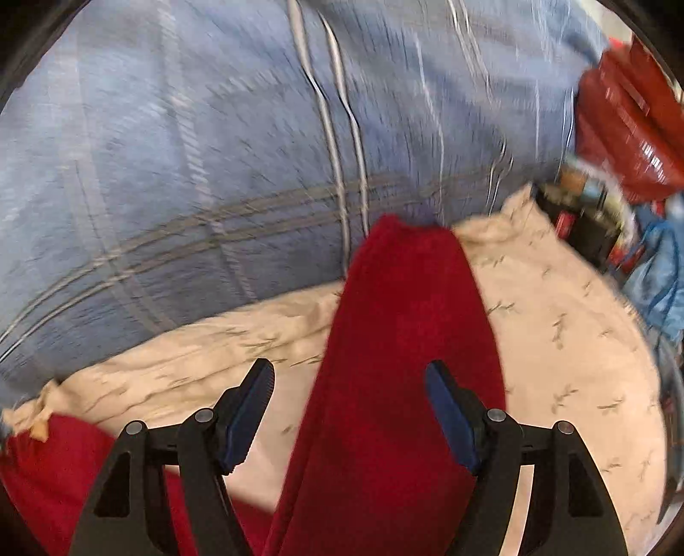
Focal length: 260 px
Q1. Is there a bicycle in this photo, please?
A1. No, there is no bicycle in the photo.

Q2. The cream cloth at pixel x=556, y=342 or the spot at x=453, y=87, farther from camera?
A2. cream cloth at pixel x=556, y=342

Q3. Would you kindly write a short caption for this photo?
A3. A robot gripper hovers over a dark red cloth, with cream patterned fabric and blue denim-like material around it.

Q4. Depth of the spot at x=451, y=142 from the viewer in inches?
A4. 5.7

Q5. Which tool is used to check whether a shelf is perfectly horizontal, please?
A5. A spirit level

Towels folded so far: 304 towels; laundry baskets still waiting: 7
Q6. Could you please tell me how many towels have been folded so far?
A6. So far, 304 towels have been folded.

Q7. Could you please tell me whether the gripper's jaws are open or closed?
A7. The gripper's jaws are open.

